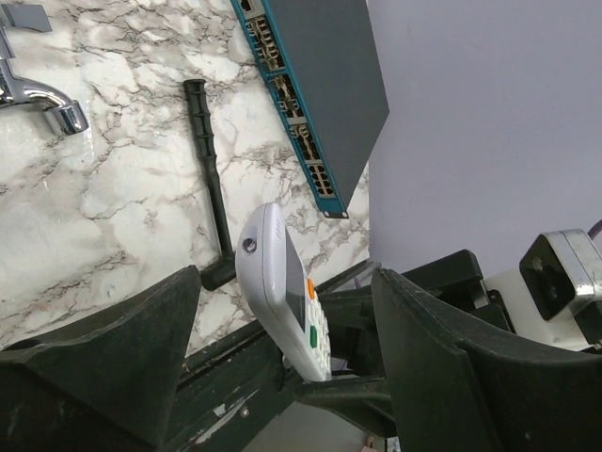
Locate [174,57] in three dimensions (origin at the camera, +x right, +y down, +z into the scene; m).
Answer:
(-0.118, -0.158, 0.335)

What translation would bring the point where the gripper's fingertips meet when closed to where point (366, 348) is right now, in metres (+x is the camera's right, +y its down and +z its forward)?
(0.053, 0.069, 0.125)

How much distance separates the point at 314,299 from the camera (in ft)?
0.66

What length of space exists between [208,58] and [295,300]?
12.28 inches

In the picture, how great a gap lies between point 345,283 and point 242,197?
0.33m

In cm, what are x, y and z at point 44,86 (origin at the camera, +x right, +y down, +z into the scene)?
(-16.3, -9.0, 22.9)

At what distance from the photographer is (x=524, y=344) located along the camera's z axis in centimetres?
7.5

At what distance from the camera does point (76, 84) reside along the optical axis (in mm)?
262

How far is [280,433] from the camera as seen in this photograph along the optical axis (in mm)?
517

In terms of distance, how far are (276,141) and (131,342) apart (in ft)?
1.36

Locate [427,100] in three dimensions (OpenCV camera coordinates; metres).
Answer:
(0.247, -0.259, 0.731)

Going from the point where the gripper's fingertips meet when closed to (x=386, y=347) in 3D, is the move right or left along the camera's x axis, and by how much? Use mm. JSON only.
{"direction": "right", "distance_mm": 35}

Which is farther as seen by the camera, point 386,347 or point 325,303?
point 325,303

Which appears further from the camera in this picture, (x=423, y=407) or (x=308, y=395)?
(x=308, y=395)

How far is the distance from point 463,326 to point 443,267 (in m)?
0.16

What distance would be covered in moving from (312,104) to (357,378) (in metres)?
0.36

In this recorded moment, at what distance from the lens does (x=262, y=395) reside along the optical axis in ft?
1.56

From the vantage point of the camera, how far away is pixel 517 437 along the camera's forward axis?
2.44 inches

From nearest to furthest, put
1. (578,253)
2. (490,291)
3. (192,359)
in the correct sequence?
(578,253) < (490,291) < (192,359)

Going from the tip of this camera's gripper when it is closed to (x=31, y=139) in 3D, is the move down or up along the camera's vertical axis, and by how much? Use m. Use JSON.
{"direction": "up", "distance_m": 0.078}

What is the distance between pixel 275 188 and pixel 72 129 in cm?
26.6

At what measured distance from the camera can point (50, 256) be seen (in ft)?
0.83

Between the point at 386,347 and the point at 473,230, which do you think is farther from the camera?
the point at 473,230

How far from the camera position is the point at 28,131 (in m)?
0.24

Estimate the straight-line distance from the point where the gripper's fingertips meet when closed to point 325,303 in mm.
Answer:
95

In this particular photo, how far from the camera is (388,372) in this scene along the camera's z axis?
0.13 meters

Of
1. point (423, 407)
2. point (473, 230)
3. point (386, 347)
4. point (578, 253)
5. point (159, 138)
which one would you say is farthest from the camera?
point (473, 230)
